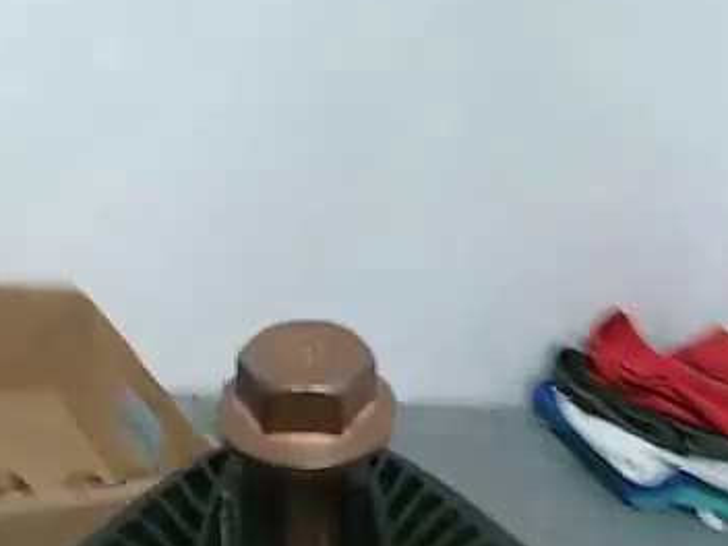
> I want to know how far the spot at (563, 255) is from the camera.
73.8 cm
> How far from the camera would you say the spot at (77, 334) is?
53.3 cm
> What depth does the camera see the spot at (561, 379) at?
76.3 cm
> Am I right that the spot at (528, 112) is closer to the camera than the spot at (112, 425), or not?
no
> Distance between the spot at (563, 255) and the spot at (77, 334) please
38.4 cm
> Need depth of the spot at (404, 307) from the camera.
68.1 cm
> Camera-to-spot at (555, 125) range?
67.6 cm
